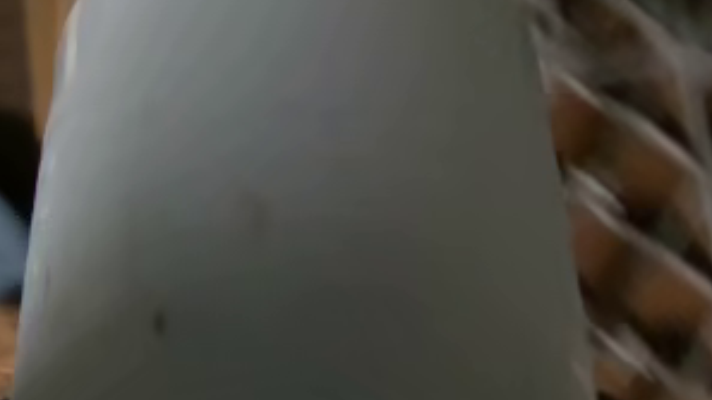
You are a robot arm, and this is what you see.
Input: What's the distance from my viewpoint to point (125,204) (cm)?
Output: Approximately 7.5 cm.
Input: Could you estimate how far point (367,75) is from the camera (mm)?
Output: 80 mm or so.
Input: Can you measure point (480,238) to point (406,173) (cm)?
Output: approx 1.0 cm
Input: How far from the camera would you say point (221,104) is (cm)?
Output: 7.7 cm.
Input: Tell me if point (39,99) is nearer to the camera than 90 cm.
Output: Yes
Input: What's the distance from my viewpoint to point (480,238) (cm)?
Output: It's roughly 7.6 cm from the lens.
